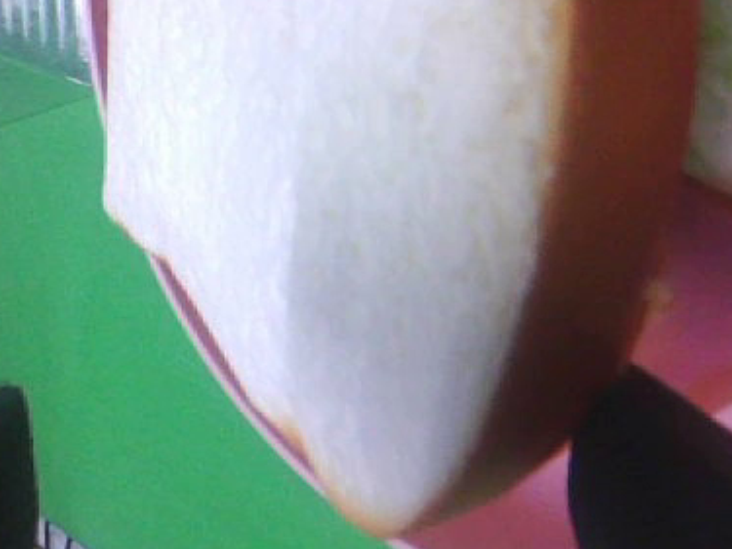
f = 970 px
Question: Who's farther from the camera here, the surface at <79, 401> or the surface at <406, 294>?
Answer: surface at <79, 401>

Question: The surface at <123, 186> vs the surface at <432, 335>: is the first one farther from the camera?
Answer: yes

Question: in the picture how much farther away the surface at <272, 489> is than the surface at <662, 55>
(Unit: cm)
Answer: 19.8

